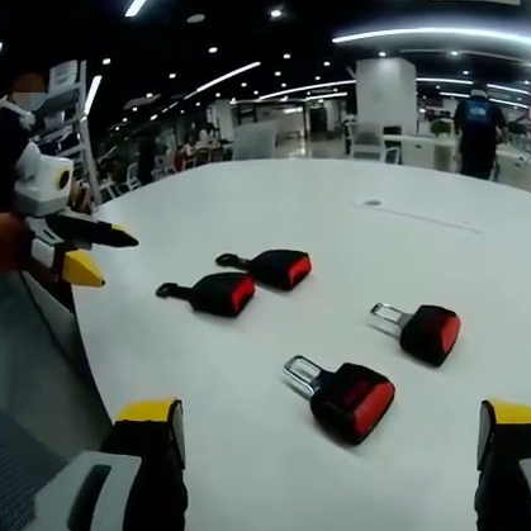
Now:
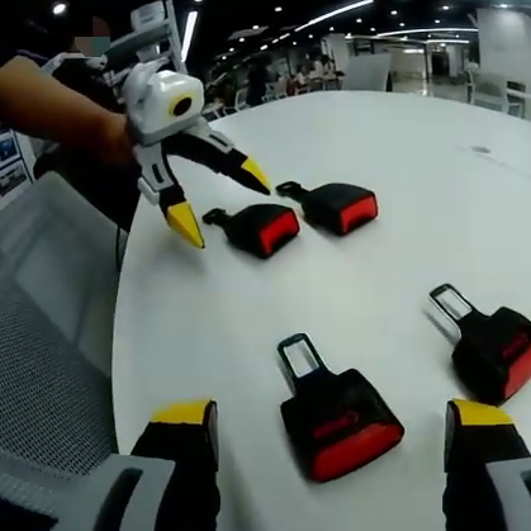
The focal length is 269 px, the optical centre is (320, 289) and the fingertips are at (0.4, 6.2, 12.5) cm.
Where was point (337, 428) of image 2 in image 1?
[359, 394]
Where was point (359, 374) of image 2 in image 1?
[351, 364]
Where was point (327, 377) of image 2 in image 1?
[330, 374]
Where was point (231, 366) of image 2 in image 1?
[244, 397]
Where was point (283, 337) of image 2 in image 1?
[284, 362]
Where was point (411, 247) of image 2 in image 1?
[343, 287]
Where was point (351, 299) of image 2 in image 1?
[315, 329]
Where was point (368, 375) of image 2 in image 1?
[356, 363]
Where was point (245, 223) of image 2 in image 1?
[206, 292]
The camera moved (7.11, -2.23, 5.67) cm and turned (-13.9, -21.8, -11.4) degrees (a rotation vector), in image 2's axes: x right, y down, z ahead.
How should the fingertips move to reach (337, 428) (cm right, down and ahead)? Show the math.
Match in image 1: (359, 394)
Lens distortion: noticeable, but triangulation still works here
Corrected for the turn = (359, 394) rotated by (13.9, 21.8, 11.4) degrees = (451, 348)
Disparity in x = 451 − 337 = 114 px
Pixels from centre = 451 − 320 = 131 px
Depth = (focal length × move right − pixels from centre × move ahead) ÷ disparity = (269 × 7.11 − 131 × 5.67) ÷ 114 = (1912.59 − 742.77) ÷ 114 = 1169.82 ÷ 114 = 10.3 cm
Right of the camera ≈ 0.7 cm
Down from the camera ≈ 5.9 cm
From the fingertips = (right, down, depth) − fingertips = (0.7, 5.9, 10.3) − (0.4, 6.2, 12.5) = (0.3, -0.3, -2.2) cm
Between the fingers? yes
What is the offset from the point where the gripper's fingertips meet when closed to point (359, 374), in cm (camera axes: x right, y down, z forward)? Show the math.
Match in image 1: (351, 364)
Lens distortion: small
Corrected for the turn = (351, 364) rotated by (13.9, 21.8, 11.4) degrees = (450, 317)
Disparity in x = 450 − 359 = 91 px
Pixels from centre = 450 − 320 = 130 px
Depth = (focal length × move right − pixels from centre × move ahead) ÷ disparity = (269 × 7.11 − 130 × 5.67) ÷ 91 = (1912.59 − 737.1) ÷ 91 = 1175.49 ÷ 91 = 12.9 cm
Right of the camera = (x − centre x) × depth ÷ focal length = (359 − 320) × 12.9 ÷ 269 = 1.9 cm
Down from the camera = (y − centre y) × depth ÷ focal length = (374 − 289) × 12.9 ÷ 269 = 4.1 cm
From the fingertips = (right, down, depth) − fingertips = (1.9, 4.1, 12.9) − (0.4, 6.2, 12.5) = (1.5, -2.1, 0.4) cm
Between the fingers? no
